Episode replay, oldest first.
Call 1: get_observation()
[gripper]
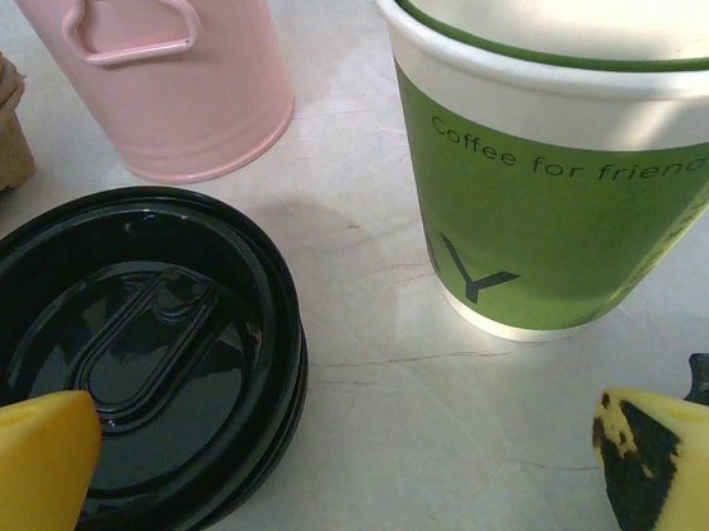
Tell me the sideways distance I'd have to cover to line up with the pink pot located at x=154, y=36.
left: 64 mm
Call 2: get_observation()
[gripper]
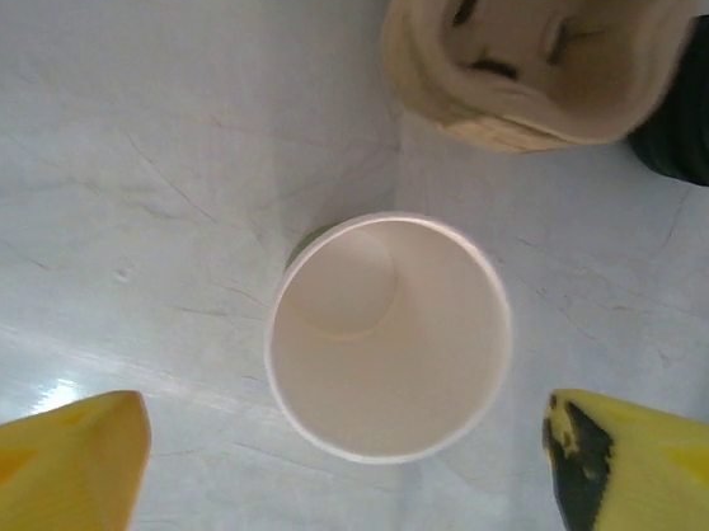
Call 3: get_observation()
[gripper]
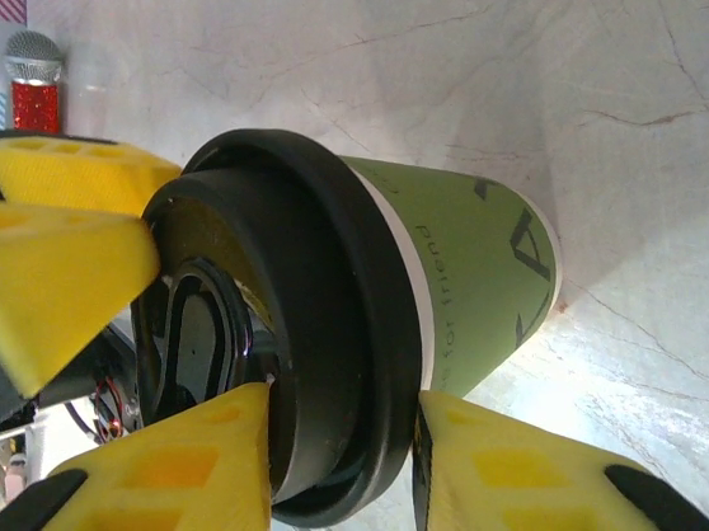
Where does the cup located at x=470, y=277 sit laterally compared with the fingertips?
right: 29 mm
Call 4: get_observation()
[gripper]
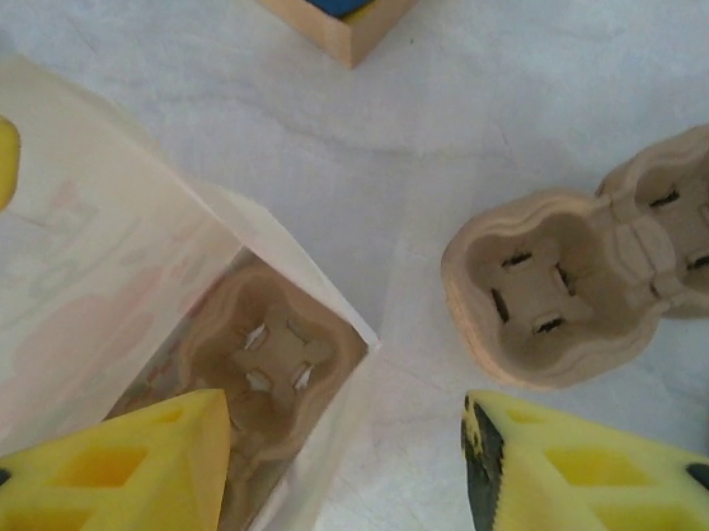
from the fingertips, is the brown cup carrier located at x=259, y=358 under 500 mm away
yes
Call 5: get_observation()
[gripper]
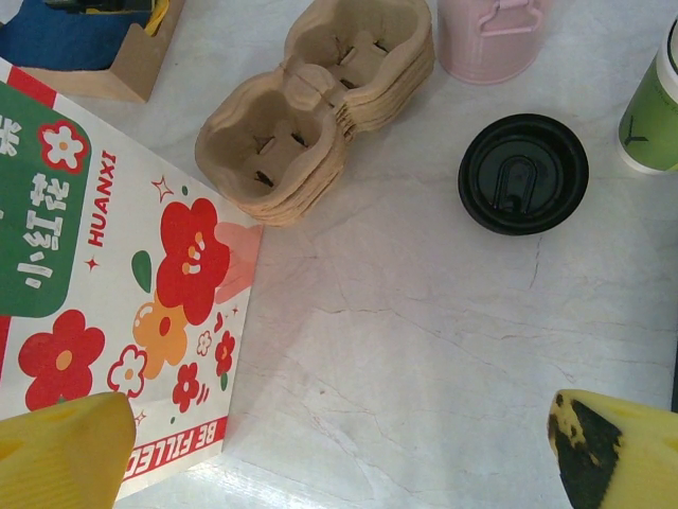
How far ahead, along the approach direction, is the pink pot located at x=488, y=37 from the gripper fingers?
298 mm
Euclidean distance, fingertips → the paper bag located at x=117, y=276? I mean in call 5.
179 mm
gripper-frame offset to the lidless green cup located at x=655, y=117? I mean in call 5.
right: 209 mm; up: 34 mm; forward: 218 mm
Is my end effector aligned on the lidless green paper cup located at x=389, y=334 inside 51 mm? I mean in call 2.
no
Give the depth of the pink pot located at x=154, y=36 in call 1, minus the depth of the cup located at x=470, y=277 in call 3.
52 mm
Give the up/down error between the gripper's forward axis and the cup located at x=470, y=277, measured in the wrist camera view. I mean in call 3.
up: 11 mm
